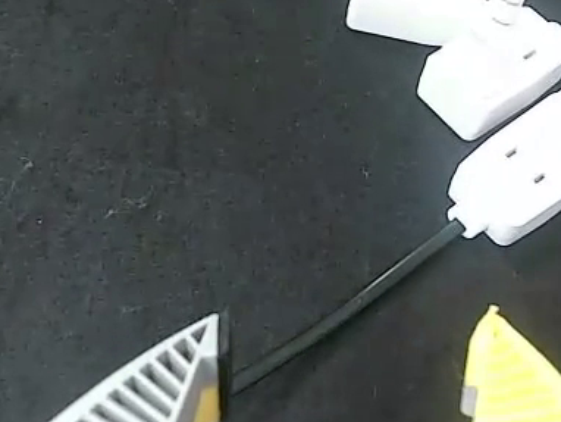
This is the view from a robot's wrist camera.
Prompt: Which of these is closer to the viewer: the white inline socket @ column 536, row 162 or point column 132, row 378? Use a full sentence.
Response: In this photo, of the white inline socket @ column 536, row 162 and point column 132, row 378, the one closer to the camera is point column 132, row 378.

